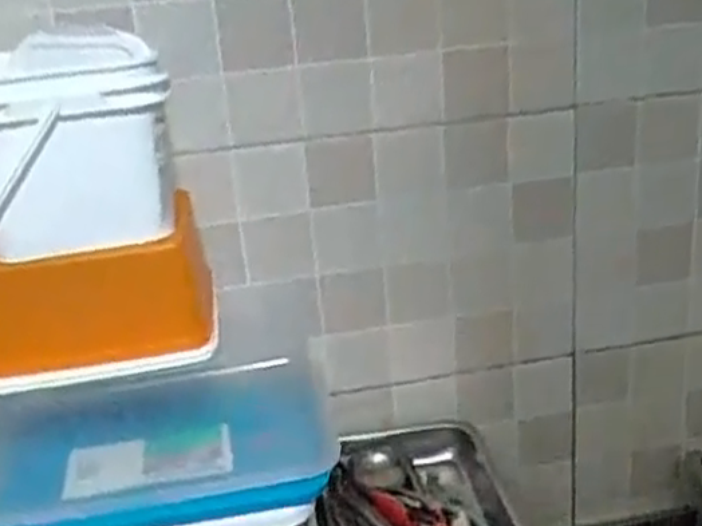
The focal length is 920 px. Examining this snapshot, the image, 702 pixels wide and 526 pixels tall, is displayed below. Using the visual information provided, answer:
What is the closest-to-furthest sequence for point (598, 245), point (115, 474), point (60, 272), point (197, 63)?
point (60, 272)
point (115, 474)
point (197, 63)
point (598, 245)

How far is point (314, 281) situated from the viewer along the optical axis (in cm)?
100.2

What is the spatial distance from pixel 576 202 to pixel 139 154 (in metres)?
0.47

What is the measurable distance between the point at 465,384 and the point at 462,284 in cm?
12.7

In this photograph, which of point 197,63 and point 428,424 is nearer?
point 197,63

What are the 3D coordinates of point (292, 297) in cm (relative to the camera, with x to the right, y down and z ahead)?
(-6.3, 3.8, 100.3)

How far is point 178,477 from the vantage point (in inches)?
32.63

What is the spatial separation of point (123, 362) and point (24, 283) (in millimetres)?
104

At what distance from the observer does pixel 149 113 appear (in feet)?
2.41

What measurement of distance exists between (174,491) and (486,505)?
39.2 cm

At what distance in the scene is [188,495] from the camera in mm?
800

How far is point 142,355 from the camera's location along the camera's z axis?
78.7cm

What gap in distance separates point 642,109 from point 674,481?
487mm

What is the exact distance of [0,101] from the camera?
2.277 ft

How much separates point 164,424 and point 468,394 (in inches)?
15.16

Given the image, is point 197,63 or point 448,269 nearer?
point 197,63

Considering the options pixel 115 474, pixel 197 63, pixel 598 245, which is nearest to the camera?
pixel 115 474

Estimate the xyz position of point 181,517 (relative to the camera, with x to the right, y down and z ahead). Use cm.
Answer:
(-14.4, 21.7, 78.4)

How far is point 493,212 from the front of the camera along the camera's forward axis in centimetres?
103.4

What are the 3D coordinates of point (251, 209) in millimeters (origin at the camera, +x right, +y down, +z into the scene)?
(-104, -56, 965)

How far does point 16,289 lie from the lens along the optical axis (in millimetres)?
747

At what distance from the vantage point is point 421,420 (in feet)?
3.57

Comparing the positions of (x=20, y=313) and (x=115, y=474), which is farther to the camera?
(x=115, y=474)
